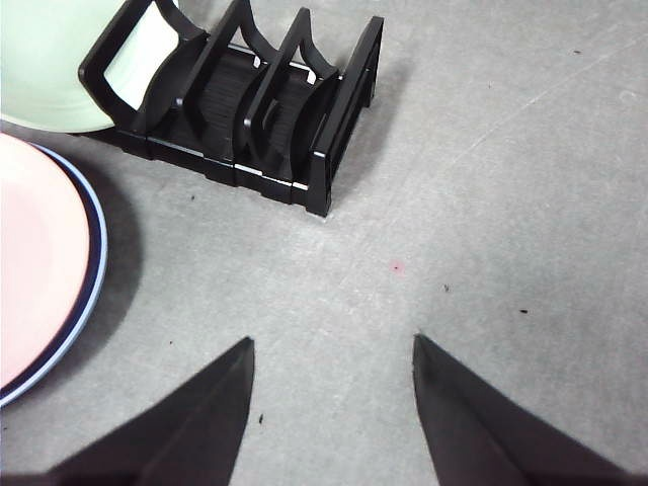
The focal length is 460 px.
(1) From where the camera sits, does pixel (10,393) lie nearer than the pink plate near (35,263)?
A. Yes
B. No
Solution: A.
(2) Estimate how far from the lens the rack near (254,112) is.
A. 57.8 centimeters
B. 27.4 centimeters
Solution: B.
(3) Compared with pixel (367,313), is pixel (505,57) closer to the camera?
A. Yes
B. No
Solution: B.
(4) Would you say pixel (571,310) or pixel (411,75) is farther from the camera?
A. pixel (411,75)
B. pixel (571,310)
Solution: A.
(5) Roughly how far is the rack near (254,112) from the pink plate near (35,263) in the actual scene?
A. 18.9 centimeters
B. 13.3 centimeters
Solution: A.
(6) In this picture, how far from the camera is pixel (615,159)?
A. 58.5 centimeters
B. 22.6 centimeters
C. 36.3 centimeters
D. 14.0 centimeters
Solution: C.
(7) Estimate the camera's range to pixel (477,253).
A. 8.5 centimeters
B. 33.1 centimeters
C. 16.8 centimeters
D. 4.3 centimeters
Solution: B.
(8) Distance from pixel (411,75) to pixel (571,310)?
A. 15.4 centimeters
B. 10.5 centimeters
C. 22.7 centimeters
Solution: C.
